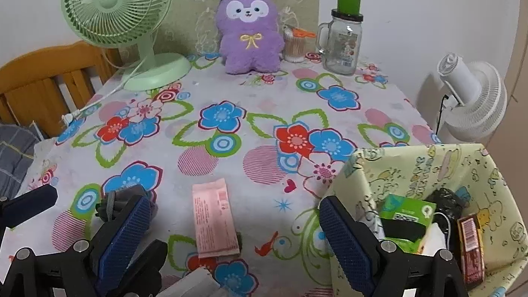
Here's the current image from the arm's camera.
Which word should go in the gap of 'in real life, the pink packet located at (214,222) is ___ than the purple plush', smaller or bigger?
smaller
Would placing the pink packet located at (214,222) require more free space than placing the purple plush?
no
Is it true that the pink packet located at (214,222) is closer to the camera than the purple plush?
yes
